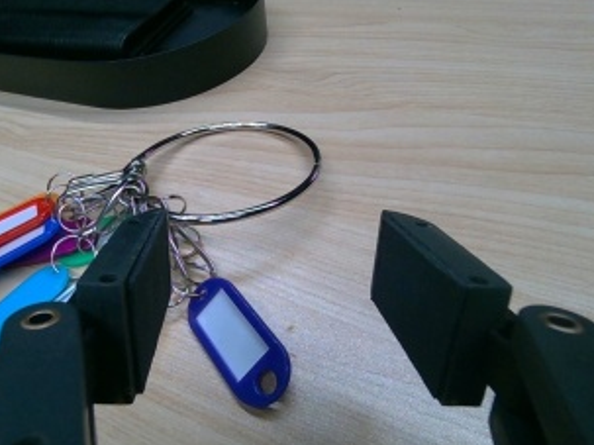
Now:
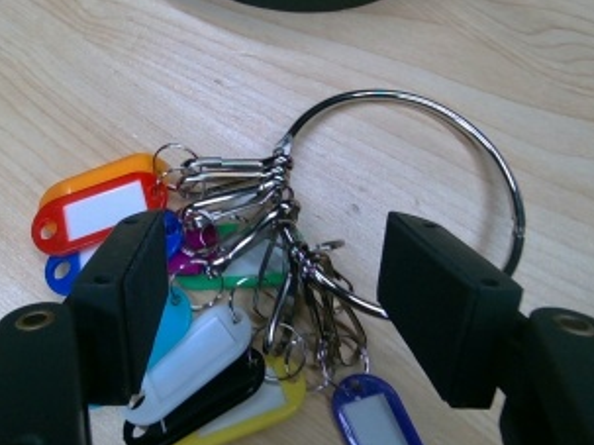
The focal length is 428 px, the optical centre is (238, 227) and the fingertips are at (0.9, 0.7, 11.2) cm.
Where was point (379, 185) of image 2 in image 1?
[221, 175]
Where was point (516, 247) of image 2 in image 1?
[314, 170]
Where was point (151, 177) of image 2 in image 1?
[43, 200]
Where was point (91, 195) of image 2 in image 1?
out of view
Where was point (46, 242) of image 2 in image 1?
out of view
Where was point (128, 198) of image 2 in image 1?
[25, 216]
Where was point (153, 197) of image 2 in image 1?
[44, 211]
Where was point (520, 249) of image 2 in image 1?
[317, 170]
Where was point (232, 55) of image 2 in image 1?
[115, 134]
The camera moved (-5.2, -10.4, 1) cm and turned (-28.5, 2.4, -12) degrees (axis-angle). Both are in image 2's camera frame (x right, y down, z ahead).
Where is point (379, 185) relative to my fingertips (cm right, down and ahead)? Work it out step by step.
In image 1: (221, 175)
Lens distortion: small
Corrected for the turn = (221, 175) rotated by (28.5, -2.4, 12) degrees = (237, -82)
Shift in y = -82 - 185 = -267 px
Pixels from centre = -82 - 227 = -309 px
Depth = (focal length * move down - pixels from centre * move ahead) / shift = (428 * (-10.4) - (-309) * 1) / (-267) = (-4451.2 - (-309)) / (-267) = -4142.2 / (-267) = 15.5 cm
Right of the camera = (x - centre x) * depth / focal length = (379 - 238) * 15.5 / 428 = 5.1 cm
Down from the camera = (y - centre y) * depth / focal length = (185 - 227) * 15.5 / 428 = -1.5 cm
From the fingertips = (right, down, depth) - fingertips = (5.1, -1.5, 15.5) - (0.9, 0.7, 11.2) = (4.2, -2.2, 4.3) cm
Between the fingers? no
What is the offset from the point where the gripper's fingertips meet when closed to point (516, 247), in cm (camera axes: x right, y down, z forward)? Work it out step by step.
In image 1: (314, 170)
Lens distortion: small
Corrected for the turn = (314, 170) rotated by (28.5, -2.4, 12) degrees = (347, -60)
Shift in y = -60 - 247 = -307 px
Pixels from centre = -60 - 227 = -287 px
Depth = (focal length * move down - pixels from centre * move ahead) / shift = (428 * (-10.4) - (-287) * 1) / (-307) = (-4451.2 - (-287)) / (-307) = -4164.2 / (-307) = 13.6 cm
Right of the camera = (x - centre x) * depth / focal length = (516 - 238) * 13.6 / 428 = 8.8 cm
Down from the camera = (y - centre y) * depth / focal length = (247 - 227) * 13.6 / 428 = 0.6 cm
From the fingertips = (right, down, depth) - fingertips = (8.8, 0.6, 13.6) - (0.9, 0.7, 11.2) = (7.9, -0.1, 2.4) cm
Between the fingers? no
